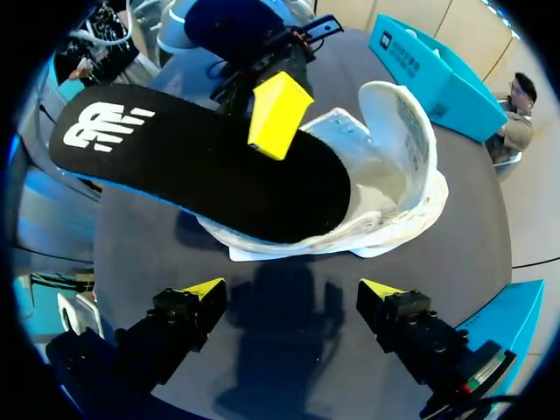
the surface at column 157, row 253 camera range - 19.7 cm
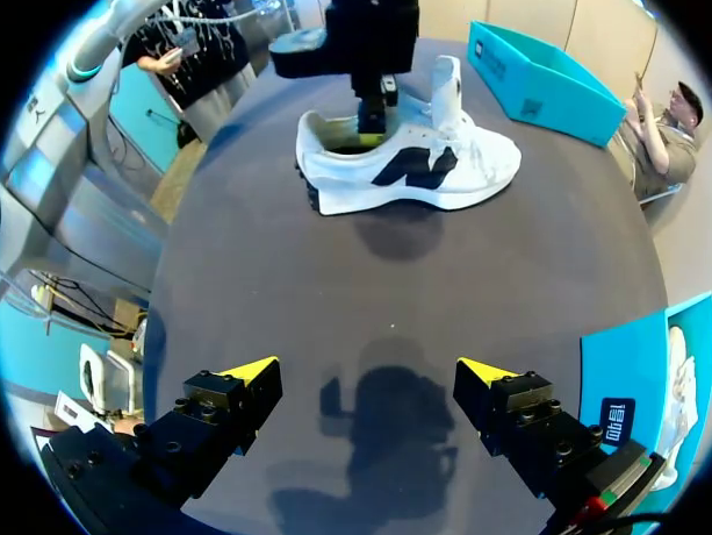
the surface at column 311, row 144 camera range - 22.1 cm
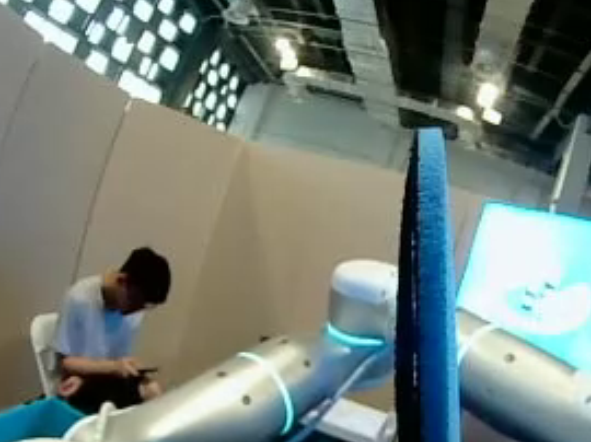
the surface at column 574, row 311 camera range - 155.8 cm
